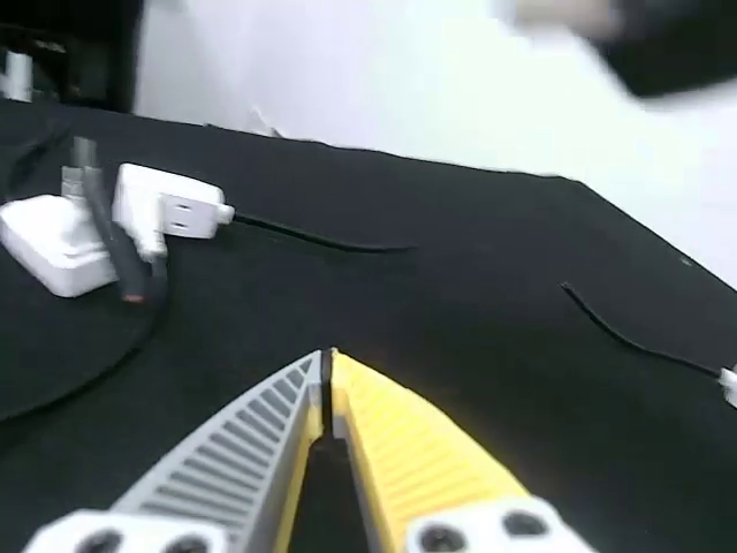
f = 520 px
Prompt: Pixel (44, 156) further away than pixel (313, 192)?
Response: no

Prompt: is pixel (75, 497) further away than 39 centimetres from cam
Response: no

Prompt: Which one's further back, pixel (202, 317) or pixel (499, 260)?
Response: pixel (499, 260)

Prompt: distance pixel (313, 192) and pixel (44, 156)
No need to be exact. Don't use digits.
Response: seventeen centimetres

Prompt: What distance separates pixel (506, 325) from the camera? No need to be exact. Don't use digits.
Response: thirty-four centimetres

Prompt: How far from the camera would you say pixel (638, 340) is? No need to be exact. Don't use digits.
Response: thirty-nine centimetres

